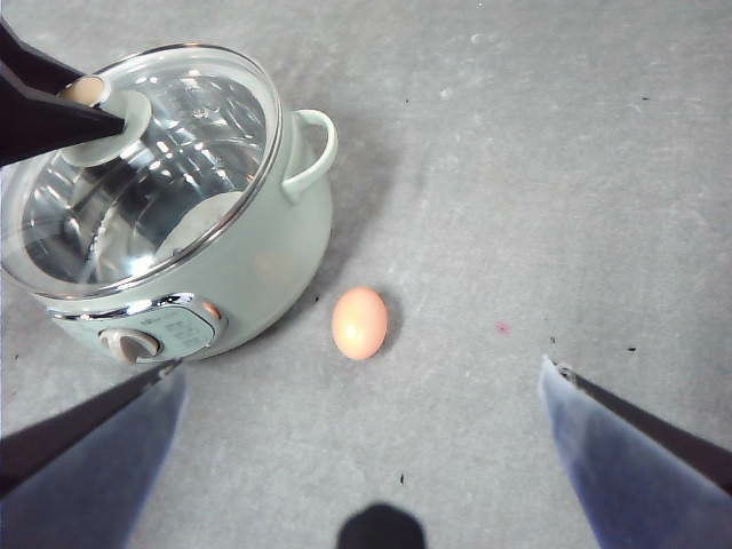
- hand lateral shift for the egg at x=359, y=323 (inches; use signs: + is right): -0.4
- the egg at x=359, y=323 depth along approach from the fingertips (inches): 9.0
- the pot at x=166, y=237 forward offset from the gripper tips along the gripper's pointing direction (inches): 14.0
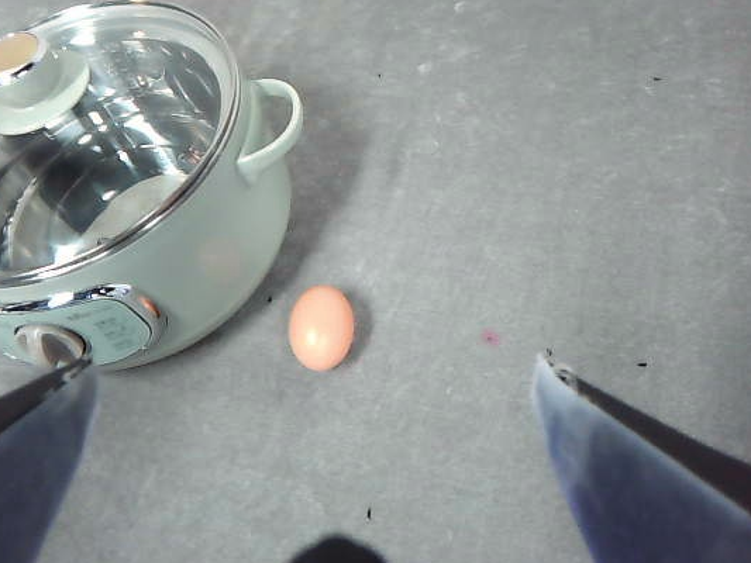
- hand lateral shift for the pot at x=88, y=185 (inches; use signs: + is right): -7.5
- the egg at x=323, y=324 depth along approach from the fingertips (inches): 9.6
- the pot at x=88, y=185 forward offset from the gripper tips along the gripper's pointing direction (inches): 14.8
